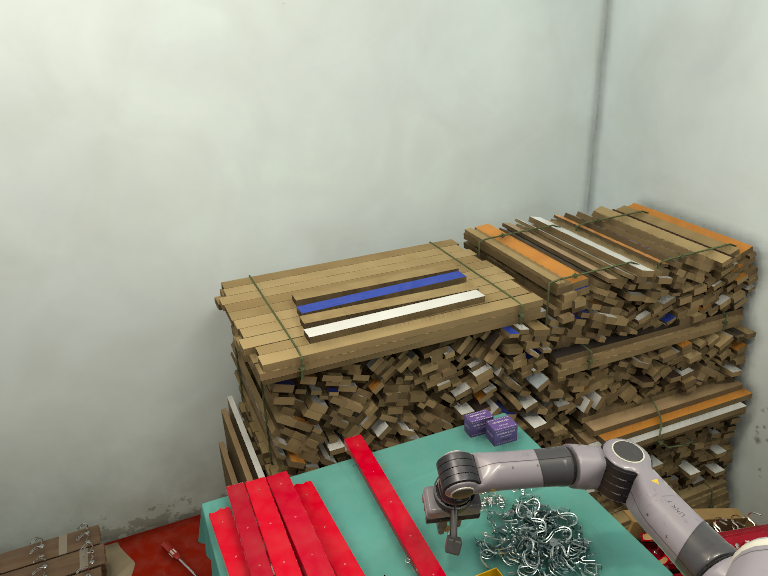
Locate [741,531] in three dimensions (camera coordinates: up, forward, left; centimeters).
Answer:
(-62.0, 169.1, -91.0)

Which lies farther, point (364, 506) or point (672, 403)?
point (672, 403)

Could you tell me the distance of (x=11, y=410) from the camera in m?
1.989

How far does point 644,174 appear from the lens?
89.77 inches

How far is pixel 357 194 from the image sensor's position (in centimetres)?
217.8

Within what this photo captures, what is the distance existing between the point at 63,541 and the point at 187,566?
39.4 cm

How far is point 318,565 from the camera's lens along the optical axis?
1.214 metres

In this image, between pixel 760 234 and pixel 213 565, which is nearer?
pixel 213 565

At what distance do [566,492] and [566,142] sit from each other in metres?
1.433

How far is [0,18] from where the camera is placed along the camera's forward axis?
5.325 ft

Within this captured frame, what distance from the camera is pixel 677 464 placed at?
2.087m

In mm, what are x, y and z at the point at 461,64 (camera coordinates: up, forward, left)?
(724, 2154, -251)

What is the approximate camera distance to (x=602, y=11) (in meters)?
2.290

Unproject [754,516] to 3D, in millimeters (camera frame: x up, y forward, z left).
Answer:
(-731, 2127, -1186)

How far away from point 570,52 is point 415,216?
0.781m

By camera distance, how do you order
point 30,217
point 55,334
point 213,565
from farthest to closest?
point 55,334 > point 30,217 > point 213,565

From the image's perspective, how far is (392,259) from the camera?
2025 mm

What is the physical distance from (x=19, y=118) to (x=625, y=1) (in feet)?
6.182

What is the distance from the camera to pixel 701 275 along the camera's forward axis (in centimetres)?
187.5

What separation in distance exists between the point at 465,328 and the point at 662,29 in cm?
121.2

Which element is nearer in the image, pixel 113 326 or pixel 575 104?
pixel 113 326

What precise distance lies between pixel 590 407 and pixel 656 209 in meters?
0.808

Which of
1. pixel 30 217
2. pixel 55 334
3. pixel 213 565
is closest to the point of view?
pixel 213 565
